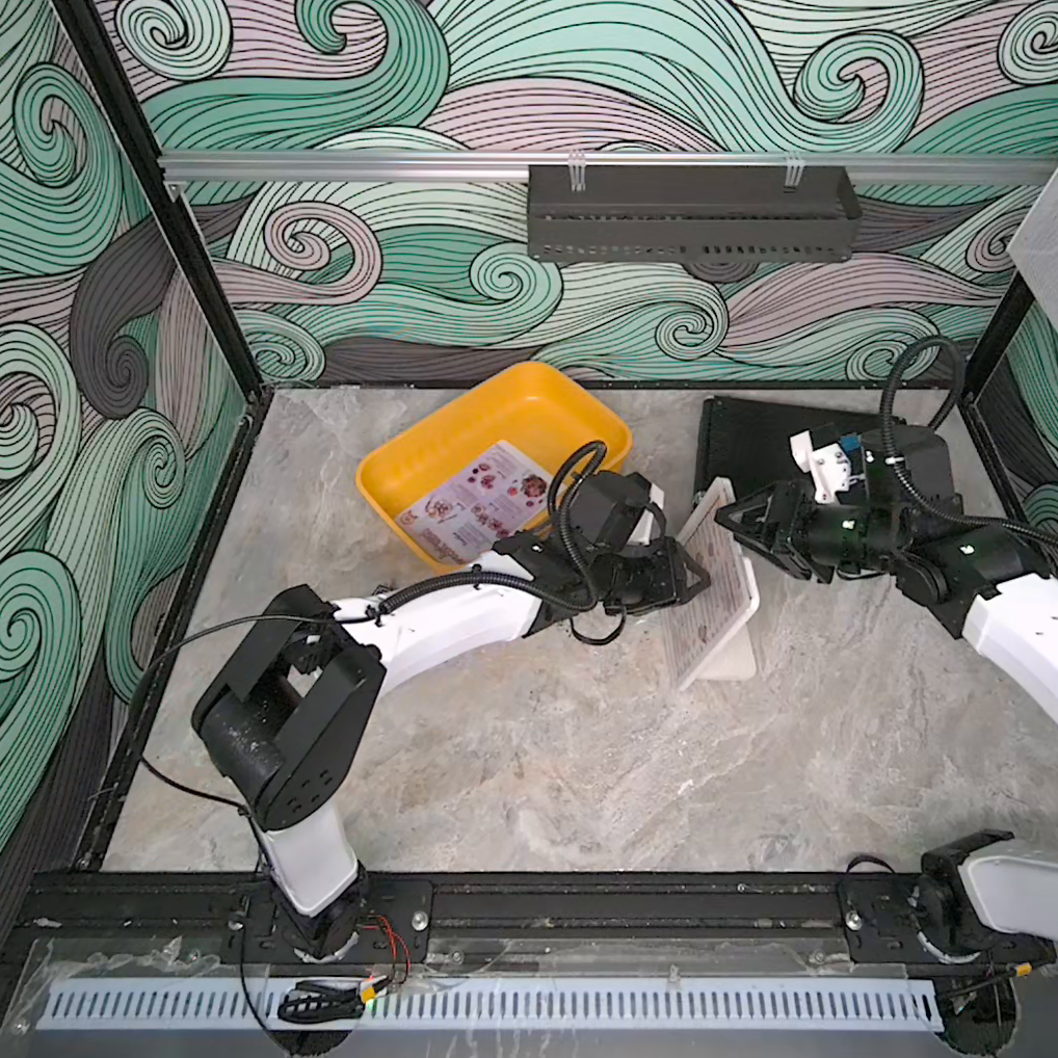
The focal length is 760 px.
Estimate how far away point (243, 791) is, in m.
0.463
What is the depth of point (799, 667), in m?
0.930
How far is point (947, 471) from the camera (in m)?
0.599
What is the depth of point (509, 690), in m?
0.911
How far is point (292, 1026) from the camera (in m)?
0.701
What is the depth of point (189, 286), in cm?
109.2
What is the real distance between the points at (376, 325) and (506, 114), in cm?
38.8
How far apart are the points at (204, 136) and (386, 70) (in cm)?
25.8
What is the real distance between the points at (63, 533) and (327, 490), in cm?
34.2
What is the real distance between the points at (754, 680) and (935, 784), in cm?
21.9
